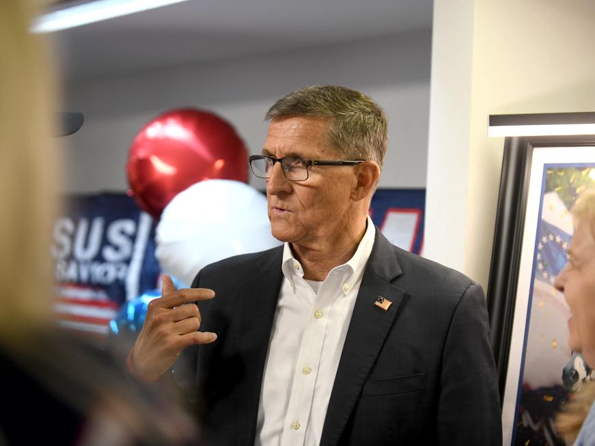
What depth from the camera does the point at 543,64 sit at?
198 cm

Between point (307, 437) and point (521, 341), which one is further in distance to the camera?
point (521, 341)

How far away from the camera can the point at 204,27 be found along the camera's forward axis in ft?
12.3

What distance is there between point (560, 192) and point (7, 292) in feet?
4.80

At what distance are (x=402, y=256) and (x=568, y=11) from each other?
0.97 metres

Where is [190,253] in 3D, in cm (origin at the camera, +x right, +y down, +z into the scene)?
(-39, 11, 251)

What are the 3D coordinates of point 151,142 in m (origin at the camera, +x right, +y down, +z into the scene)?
(-0.62, -0.34, 2.94)

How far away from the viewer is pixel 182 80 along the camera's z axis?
4695mm

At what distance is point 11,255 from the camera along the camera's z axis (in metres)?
0.46

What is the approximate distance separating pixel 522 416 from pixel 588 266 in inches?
16.5

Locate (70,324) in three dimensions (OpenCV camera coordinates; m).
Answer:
(-0.17, 0.08, 0.52)

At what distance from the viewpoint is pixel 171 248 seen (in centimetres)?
255

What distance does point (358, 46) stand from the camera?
3860 mm

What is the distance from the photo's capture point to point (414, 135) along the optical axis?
12.1 feet

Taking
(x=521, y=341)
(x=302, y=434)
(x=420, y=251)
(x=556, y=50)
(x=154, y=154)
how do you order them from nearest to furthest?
(x=302, y=434)
(x=521, y=341)
(x=556, y=50)
(x=154, y=154)
(x=420, y=251)

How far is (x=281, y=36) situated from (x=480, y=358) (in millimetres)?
2807

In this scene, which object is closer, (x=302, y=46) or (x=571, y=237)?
(x=571, y=237)

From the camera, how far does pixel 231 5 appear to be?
3.33m

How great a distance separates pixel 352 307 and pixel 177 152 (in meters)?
1.61

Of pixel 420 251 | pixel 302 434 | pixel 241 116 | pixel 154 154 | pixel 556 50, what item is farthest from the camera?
pixel 241 116

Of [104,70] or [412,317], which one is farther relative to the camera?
[104,70]

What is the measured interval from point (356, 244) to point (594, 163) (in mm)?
591

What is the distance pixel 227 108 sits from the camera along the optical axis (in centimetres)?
444
